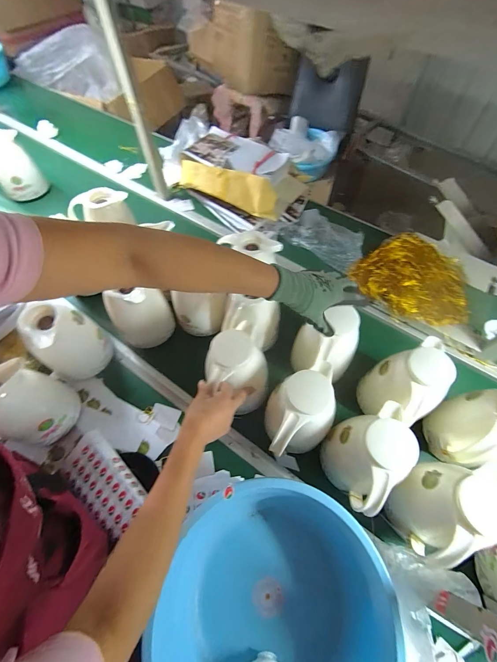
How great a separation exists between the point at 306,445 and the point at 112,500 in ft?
1.31

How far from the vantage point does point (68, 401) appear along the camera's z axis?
665 millimetres

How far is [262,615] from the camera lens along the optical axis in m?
0.50

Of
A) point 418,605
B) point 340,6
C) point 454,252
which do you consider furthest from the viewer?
point 454,252

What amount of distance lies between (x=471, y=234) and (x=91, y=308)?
135.1cm

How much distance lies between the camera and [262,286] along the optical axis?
0.39 m

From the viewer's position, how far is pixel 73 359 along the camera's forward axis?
692 mm

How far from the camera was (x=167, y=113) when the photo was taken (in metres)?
1.84

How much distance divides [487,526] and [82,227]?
667 mm

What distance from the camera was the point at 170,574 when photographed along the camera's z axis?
53.5 centimetres

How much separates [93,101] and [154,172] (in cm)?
89.0

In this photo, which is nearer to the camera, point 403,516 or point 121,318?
point 403,516

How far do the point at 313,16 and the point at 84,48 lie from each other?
205.3 cm

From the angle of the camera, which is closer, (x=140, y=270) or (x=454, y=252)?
(x=140, y=270)

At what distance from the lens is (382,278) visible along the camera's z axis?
32.63 inches

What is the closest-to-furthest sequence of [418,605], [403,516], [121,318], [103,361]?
[418,605], [403,516], [121,318], [103,361]

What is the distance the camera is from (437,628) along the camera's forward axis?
1.609ft

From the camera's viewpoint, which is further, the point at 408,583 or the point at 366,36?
the point at 408,583

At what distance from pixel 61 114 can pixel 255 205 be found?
65.77 inches

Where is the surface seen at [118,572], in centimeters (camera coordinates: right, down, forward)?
(-14.8, 27.7, 31.6)

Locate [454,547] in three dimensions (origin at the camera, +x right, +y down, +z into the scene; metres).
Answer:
(0.312, 0.328, 0.407)

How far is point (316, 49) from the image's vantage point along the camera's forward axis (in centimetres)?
28.8

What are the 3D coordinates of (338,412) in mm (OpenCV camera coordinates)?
(229, 206, 697)
